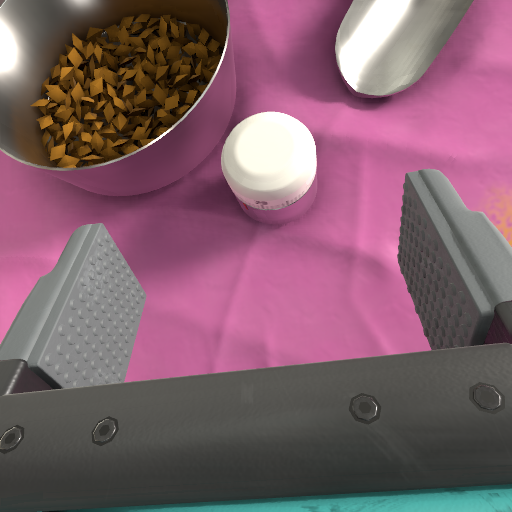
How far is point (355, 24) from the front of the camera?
29.9cm

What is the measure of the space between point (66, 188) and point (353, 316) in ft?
0.854

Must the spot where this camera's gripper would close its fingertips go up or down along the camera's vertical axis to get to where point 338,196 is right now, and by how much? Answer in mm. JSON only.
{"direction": "up", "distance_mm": 40}

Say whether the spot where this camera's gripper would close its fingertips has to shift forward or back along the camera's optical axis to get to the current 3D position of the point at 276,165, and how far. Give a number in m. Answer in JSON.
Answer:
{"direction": "forward", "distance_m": 0.102}

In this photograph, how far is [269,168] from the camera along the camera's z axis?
0.234 m

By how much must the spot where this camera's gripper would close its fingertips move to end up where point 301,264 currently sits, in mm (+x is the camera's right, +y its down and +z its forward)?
(33, 11, 147)

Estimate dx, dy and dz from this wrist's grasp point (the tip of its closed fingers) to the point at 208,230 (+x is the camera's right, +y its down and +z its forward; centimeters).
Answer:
(-3.7, -1.5, 16.6)

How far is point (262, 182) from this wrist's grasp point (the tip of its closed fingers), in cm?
11.1

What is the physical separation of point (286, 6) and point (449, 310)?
343 millimetres

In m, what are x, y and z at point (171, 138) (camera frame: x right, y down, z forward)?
(-0.056, -0.077, 0.252)

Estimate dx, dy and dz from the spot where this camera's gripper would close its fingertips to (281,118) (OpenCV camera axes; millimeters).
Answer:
(16, -83, 112)

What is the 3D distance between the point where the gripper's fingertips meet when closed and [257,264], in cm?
15.3

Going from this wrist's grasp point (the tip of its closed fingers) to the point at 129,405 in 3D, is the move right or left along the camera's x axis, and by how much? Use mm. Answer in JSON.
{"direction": "left", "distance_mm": 23}

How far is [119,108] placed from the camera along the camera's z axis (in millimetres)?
326

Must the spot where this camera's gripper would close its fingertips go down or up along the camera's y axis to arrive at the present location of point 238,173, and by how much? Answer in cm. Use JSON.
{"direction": "up", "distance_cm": 4.7}

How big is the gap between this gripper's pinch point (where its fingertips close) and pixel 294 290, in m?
0.149

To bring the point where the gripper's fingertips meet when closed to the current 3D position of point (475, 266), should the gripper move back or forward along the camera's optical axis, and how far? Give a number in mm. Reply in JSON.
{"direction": "back", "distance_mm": 49}

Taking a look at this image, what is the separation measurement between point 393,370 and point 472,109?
29.2 centimetres

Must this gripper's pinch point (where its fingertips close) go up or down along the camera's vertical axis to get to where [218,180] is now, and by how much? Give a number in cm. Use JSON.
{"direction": "up", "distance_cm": 5.6}

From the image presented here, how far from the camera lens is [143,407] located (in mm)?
67
